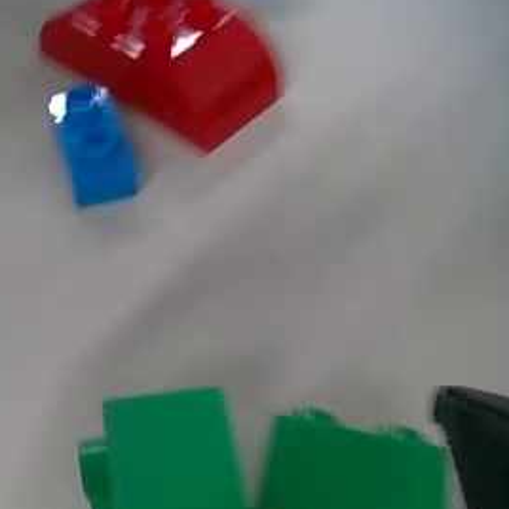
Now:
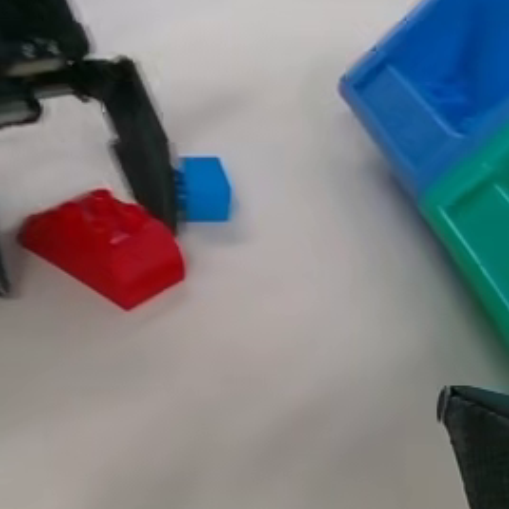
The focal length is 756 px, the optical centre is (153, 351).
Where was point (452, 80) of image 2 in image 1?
out of view
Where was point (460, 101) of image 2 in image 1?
out of view
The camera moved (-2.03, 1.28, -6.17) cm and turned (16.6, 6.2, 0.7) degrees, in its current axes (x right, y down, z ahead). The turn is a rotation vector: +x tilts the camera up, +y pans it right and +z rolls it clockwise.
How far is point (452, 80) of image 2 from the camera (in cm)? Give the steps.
In image 1: out of view, so can't triangulate
Depth by eye ≈ 36.2 cm
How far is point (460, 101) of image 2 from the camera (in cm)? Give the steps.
In image 1: out of view, so can't triangulate
Depth by eye ≈ 35.6 cm
